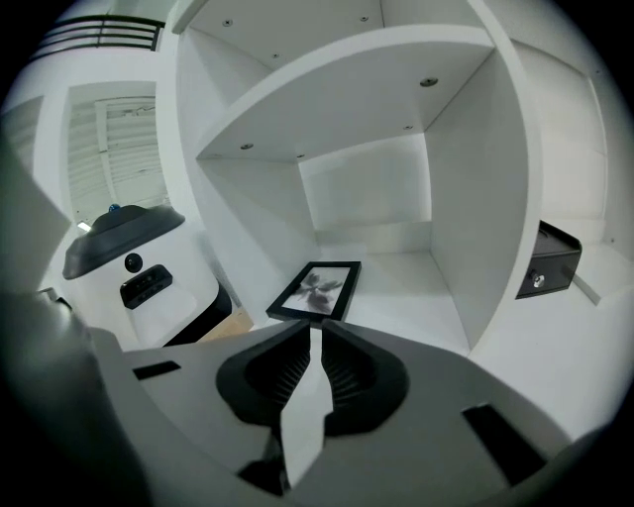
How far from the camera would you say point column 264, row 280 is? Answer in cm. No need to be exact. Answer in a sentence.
Seen from the camera, point column 264, row 280 lies at a depth of 21 centimeters.
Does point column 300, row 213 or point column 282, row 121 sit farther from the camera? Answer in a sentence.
Of point column 300, row 213 and point column 282, row 121, the more remote from the camera is point column 300, row 213.
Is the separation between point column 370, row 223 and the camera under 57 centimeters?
yes
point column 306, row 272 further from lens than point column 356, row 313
yes
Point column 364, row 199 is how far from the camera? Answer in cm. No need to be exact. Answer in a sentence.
The estimated depth of point column 364, row 199 from the camera is 30 centimeters.
